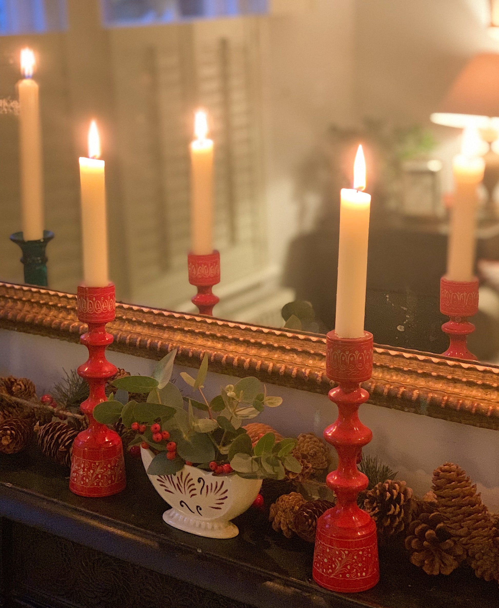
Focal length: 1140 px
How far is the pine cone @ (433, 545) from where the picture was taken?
83.2 centimetres
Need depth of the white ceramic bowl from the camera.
87.4 centimetres
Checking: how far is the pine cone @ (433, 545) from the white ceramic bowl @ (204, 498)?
17.7 centimetres
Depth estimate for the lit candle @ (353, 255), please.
79.5 centimetres
